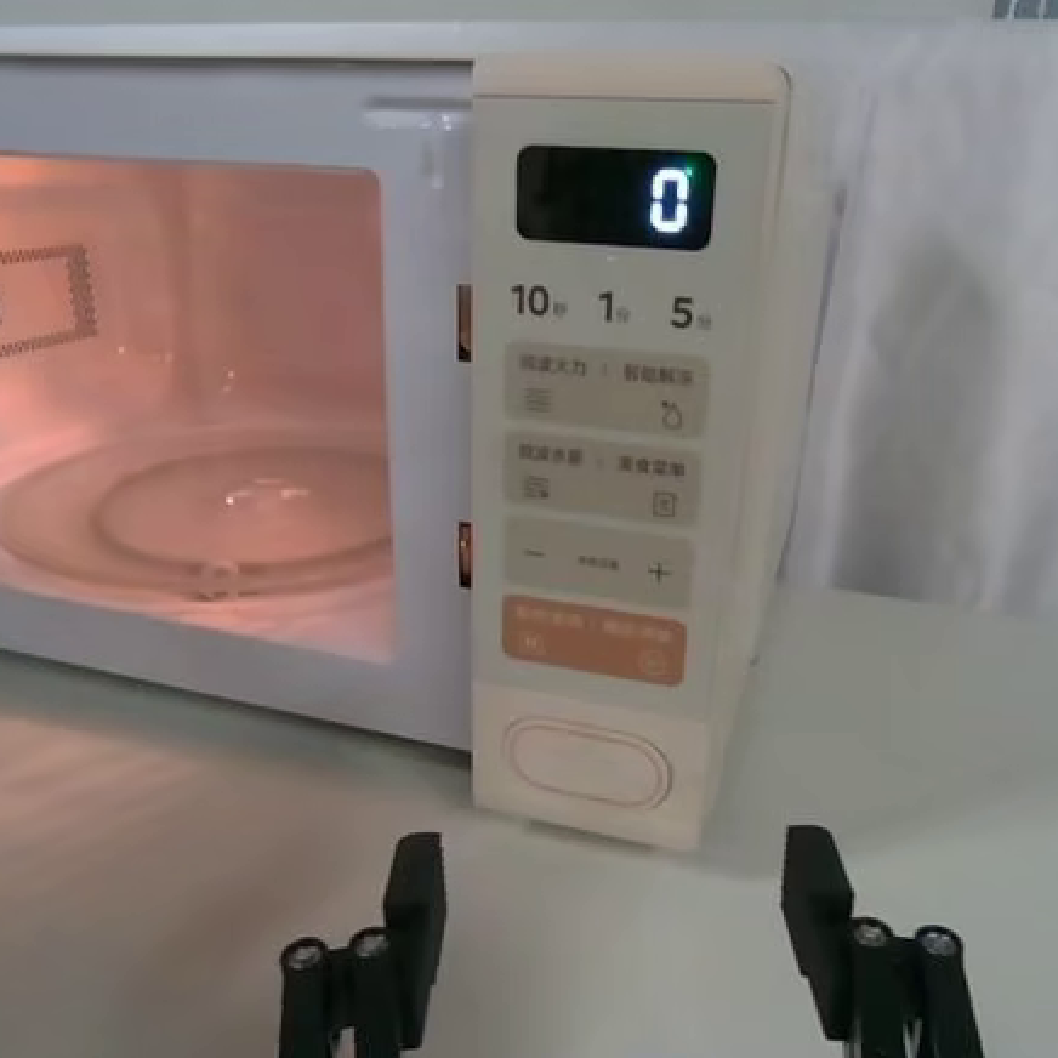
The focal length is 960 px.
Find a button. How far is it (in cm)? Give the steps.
Position in the image: (576, 765)
Opposite edges: (506, 744), (671, 781)
Size in pixels = sqrt((671 - 506)^2 + (781 - 744)^2) = 169 px
Physical size ≈ 5.6 cm
Depth = focal length * physical size / size in pixels = 960 * 5.6 / 169 = 31.8 cm
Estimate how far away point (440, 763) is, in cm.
37.9
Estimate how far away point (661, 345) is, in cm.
25.7
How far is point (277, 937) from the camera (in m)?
0.297
